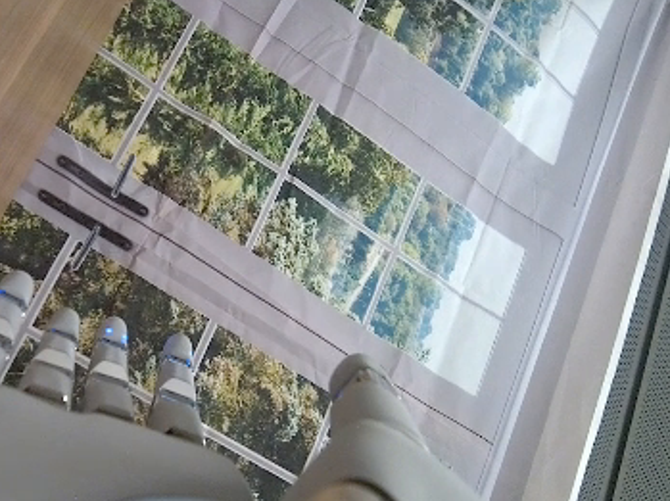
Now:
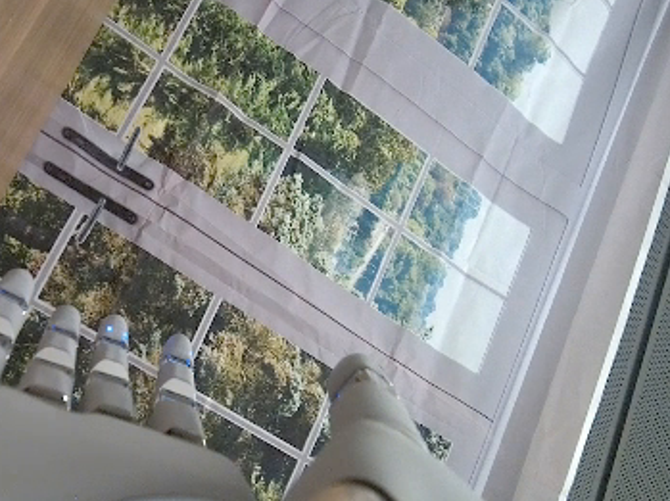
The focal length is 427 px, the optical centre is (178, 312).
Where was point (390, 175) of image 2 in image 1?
[384, 198]
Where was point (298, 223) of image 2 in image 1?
[293, 247]
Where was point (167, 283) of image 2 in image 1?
[162, 309]
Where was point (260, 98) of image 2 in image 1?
[253, 124]
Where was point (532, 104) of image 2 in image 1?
[523, 127]
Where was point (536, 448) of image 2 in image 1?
[537, 470]
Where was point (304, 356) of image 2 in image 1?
[300, 380]
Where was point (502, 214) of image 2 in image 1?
[496, 235]
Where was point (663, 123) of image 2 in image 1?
[654, 144]
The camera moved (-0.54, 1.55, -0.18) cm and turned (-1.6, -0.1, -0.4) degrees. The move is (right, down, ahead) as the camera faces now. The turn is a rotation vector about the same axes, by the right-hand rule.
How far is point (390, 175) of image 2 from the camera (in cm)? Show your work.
Match in image 1: (384, 198)
Lens distortion: small, but non-square pixels can throw off triangulation
Depth ≈ 61.2 cm
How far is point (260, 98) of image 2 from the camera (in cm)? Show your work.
Match in image 1: (253, 124)
Lens distortion: small, but non-square pixels can throw off triangulation
Depth ≈ 57.6 cm
